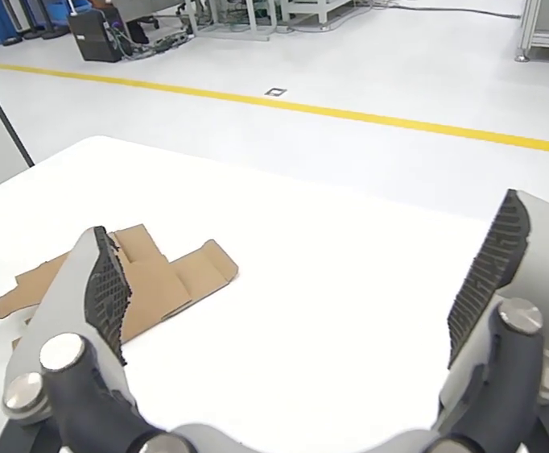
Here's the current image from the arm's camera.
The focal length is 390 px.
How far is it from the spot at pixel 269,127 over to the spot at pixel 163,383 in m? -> 1.94 metres.
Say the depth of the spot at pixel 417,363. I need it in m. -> 0.34 metres.
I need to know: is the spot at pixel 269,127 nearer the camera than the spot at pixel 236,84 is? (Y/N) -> Y.
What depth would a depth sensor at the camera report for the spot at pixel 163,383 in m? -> 0.37 metres.
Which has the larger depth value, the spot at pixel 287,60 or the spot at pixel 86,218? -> The spot at pixel 287,60.
